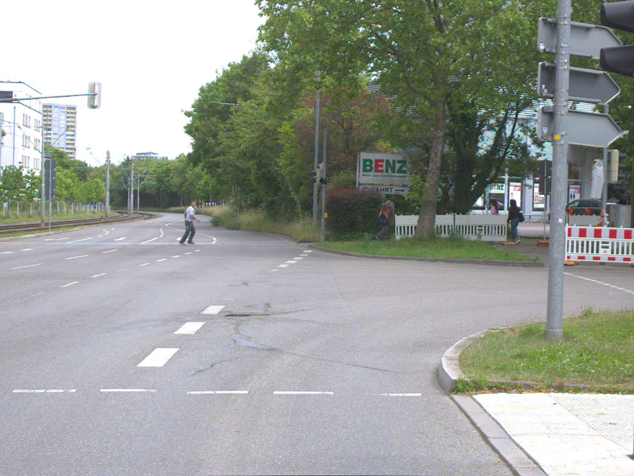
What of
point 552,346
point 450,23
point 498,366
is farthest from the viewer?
point 450,23

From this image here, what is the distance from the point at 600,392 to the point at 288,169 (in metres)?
55.2

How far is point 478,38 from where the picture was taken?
4188 cm

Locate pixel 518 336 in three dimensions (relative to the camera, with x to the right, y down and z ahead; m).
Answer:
(2.21, 1.07, 14.93)

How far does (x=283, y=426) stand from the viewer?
377 inches

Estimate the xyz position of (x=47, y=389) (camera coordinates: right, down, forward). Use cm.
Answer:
(-224, 125, 1126)

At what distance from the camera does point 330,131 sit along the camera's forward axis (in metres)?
57.6

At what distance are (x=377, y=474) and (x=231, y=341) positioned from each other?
7162 mm

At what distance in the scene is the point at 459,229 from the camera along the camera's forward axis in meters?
49.2

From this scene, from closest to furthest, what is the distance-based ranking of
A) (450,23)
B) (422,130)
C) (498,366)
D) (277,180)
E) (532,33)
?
(498,366) < (532,33) < (450,23) < (422,130) < (277,180)

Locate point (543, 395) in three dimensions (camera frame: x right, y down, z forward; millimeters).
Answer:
(1818, 1256, 10913)

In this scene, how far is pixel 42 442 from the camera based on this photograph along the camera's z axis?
877cm

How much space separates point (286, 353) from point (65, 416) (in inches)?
179

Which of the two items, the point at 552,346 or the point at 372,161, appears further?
the point at 372,161

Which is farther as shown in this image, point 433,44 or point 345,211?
point 345,211

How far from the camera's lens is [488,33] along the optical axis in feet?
132

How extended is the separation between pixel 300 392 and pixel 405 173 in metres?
44.2

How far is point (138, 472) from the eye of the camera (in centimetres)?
801

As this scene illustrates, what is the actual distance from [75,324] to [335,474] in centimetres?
949

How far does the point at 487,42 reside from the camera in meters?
39.8

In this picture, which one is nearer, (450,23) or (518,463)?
(518,463)

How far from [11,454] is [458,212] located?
45.8 metres

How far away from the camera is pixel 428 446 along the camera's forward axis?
889 centimetres
